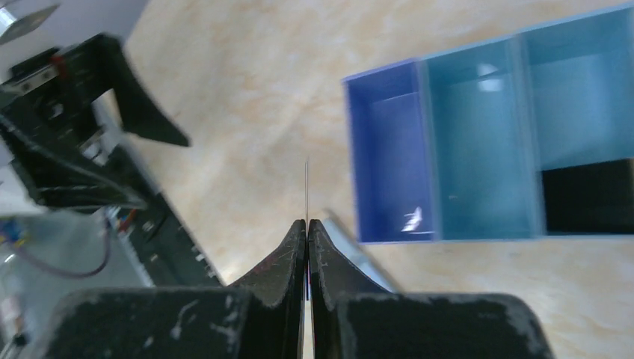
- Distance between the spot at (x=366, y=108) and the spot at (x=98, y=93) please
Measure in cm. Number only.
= 27.8
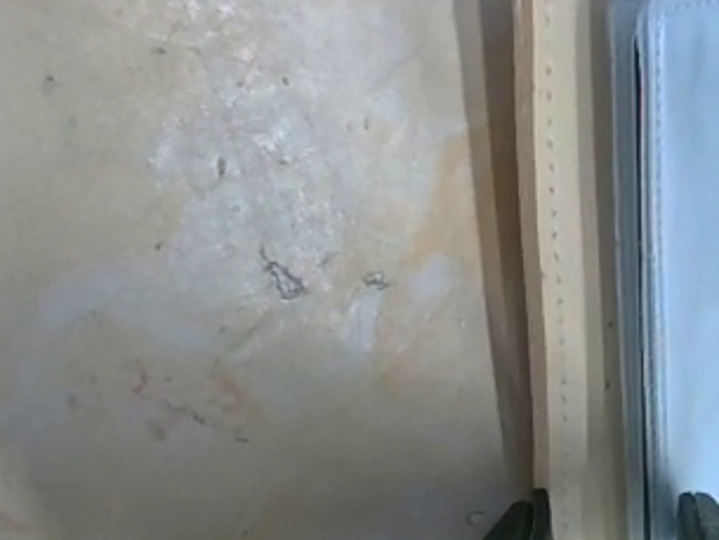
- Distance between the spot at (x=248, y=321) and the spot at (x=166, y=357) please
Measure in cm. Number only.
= 1.0
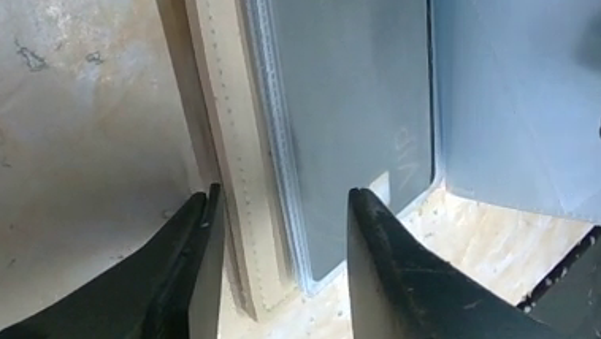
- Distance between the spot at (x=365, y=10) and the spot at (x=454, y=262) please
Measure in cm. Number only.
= 11.7
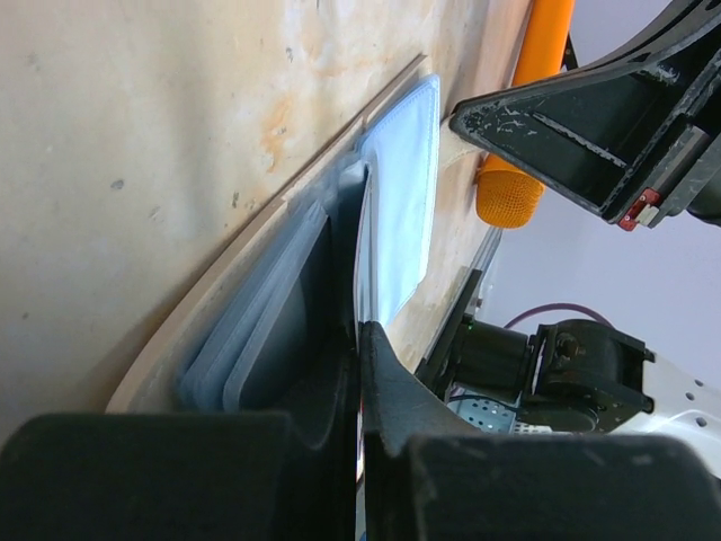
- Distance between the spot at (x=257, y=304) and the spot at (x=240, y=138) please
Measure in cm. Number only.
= 3.3
